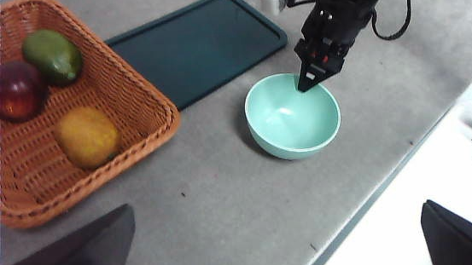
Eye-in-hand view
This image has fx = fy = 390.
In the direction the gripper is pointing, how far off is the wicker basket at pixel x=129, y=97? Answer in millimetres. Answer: Looks like 338mm.
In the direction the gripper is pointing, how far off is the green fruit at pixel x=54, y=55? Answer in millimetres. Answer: Looks like 352mm.
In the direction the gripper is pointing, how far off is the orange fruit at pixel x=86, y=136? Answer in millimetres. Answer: Looks like 269mm.
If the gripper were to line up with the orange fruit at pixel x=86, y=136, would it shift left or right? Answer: From what I can see, left.
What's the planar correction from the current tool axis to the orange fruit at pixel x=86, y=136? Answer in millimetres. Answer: The gripper should go 202mm left and 88mm down.
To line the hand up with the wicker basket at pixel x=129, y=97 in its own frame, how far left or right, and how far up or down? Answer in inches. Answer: You'd move 7.1in left and 2.6in down.
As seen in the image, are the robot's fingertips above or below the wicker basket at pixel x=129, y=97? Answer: The robot's fingertips appear below the wicker basket at pixel x=129, y=97 in the image.
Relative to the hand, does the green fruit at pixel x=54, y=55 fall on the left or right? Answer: From what I can see, left.
